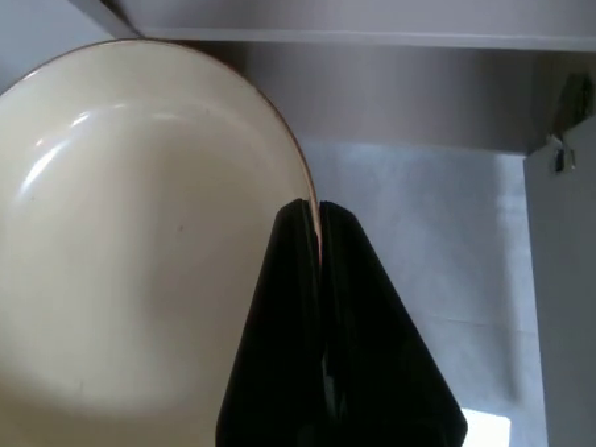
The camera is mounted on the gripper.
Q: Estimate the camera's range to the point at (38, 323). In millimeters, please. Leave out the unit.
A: 154
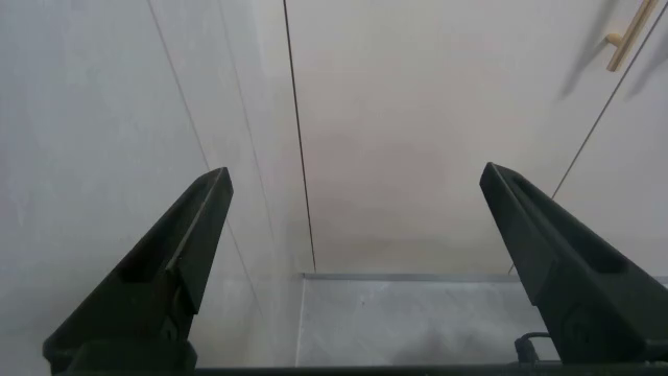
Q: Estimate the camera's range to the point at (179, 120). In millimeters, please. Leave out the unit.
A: 185
